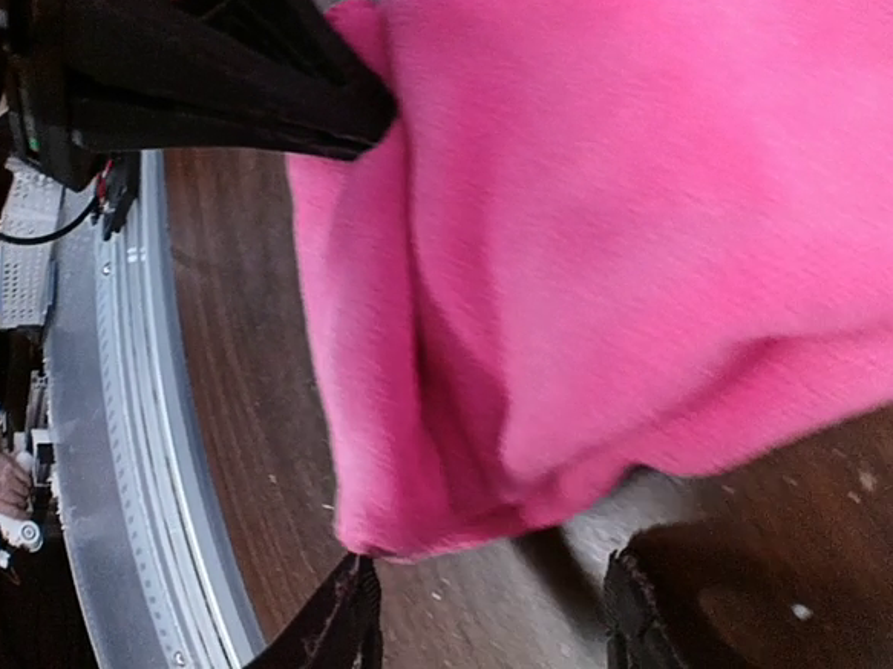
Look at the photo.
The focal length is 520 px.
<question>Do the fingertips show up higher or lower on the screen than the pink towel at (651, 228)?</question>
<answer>lower</answer>
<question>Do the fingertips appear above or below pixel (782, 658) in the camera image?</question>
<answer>above</answer>
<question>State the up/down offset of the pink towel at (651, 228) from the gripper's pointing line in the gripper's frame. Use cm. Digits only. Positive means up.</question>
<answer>6.5</answer>
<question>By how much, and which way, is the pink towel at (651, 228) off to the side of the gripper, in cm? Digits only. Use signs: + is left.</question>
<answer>-2.5</answer>
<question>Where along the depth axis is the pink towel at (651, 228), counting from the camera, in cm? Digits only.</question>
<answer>8.0</answer>
